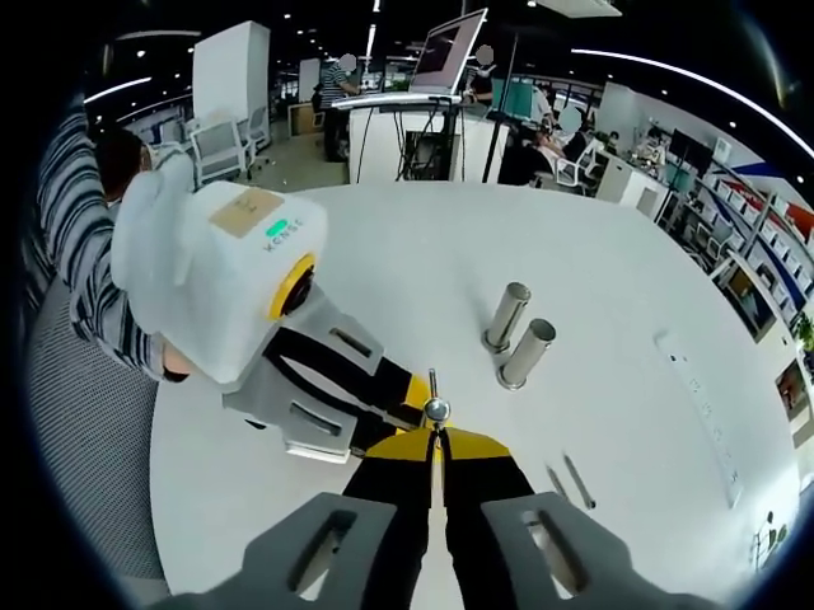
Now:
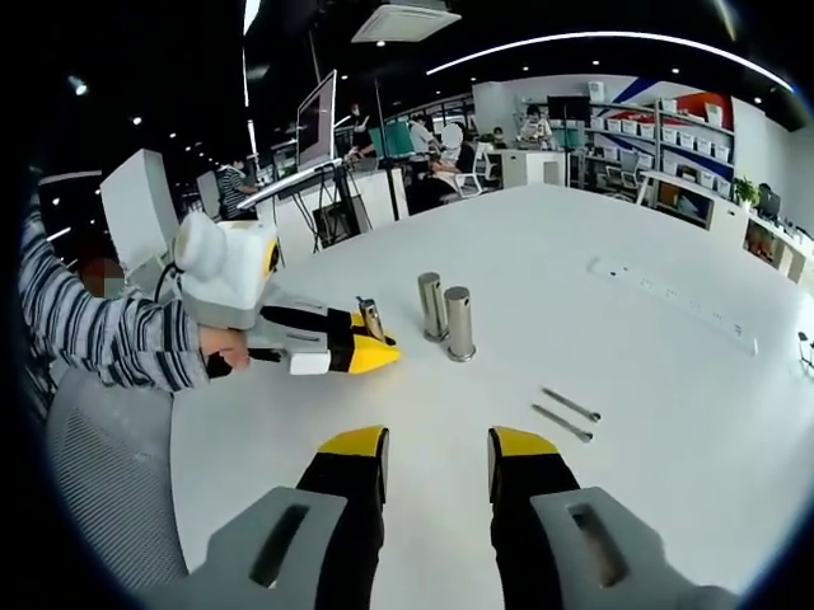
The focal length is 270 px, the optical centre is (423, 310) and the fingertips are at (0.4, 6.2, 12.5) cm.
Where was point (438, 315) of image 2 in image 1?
[507, 328]
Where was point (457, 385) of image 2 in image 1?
[492, 412]
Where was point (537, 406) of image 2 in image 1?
[551, 469]
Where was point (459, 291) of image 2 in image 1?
[547, 330]
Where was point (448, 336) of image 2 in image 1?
[507, 355]
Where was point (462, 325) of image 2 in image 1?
[529, 360]
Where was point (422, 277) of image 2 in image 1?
[513, 287]
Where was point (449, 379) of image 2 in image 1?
[491, 399]
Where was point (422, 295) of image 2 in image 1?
[504, 302]
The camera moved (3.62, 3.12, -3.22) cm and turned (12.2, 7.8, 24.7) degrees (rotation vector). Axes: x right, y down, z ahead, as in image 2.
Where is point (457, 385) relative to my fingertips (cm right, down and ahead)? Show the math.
In image 1: (492, 412)
Lens distortion: small
Corrected for the turn = (492, 412) rotated by (-12.2, -7.8, -24.7) degrees = (510, 443)
Parallax in y = 443 - 385 = 58 px
Pixels from centre = 443 - 310 = 133 px
Depth = (focal length * move down - pixels from centre * move ahead) / parallax = (270 * 3.12 - 133 * (-3.22)) / 58 = (842.4 - (-428.26)) / 58 = 1270.66 / 58 = 21.9 cm
Right of the camera: about 2.8 cm
Down from the camera: about 6.3 cm
Offset = (right, down, depth) - fingertips = (2.8, 6.3, 21.9) - (0.4, 6.2, 12.5) = (2.4, 0.1, 9.4) cm
Between the fingers? no
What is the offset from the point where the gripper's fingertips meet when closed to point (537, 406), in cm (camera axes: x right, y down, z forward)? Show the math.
In image 1: (551, 469)
Lens distortion: too large to triangulate
Depth: about 18.0 cm
Right of the camera: about 8.5 cm
Down from the camera: about 7.1 cm
Offset = (right, down, depth) - fingertips = (8.5, 7.1, 18.0) - (0.4, 6.2, 12.5) = (8.1, 0.9, 5.5) cm
Between the fingers? no
